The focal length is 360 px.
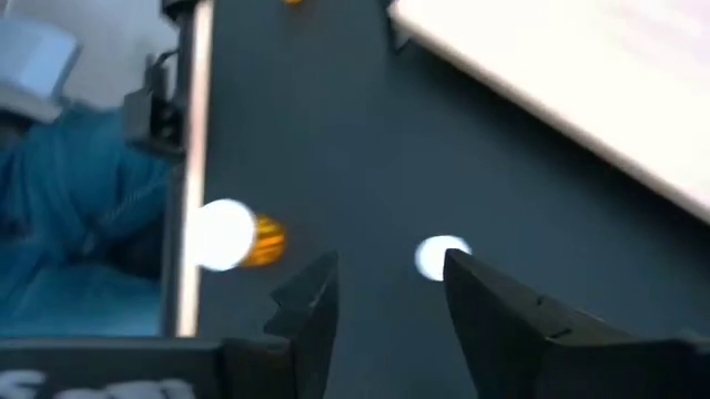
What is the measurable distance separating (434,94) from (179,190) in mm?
244

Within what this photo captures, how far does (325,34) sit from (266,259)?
0.687 ft

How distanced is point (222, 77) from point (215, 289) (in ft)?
0.656

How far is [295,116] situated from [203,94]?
3.98 inches

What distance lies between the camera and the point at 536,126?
0.273 meters

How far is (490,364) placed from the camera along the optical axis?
0.253 ft

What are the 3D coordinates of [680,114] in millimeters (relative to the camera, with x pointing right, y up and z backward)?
(192, 52, -212)

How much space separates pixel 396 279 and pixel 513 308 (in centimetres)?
21.0

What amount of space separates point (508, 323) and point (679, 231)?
254mm

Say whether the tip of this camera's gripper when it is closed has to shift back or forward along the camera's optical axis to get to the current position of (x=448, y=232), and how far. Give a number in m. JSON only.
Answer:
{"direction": "forward", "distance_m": 0.163}

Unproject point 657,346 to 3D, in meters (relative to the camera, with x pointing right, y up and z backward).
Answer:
(0.032, -0.016, -0.038)

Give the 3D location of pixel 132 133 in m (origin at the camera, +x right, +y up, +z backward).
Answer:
(-0.184, 0.055, -0.290)

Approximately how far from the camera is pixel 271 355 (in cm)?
4.8

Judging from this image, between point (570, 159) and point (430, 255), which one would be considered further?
point (570, 159)

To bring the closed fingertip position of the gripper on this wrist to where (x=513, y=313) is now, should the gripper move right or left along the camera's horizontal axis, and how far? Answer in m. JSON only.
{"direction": "right", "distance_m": 0.018}

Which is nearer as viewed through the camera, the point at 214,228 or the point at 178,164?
the point at 214,228

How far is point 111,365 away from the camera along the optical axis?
0.117 feet

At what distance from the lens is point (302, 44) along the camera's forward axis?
33.3 centimetres

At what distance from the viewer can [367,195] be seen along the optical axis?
0.957 ft

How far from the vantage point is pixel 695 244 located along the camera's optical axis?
0.776 ft

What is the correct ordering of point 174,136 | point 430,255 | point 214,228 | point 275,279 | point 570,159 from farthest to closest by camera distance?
1. point 174,136
2. point 275,279
3. point 570,159
4. point 214,228
5. point 430,255

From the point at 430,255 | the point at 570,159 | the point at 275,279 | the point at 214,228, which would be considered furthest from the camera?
the point at 275,279

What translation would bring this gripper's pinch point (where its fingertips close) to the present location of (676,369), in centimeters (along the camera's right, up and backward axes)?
(2.2, 0.1, 7.3)

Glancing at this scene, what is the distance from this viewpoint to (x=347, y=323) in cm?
27.5

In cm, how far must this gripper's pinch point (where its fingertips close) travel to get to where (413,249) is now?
17.0

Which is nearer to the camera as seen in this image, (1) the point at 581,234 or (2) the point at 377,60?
(1) the point at 581,234

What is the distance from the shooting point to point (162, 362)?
0.035 metres
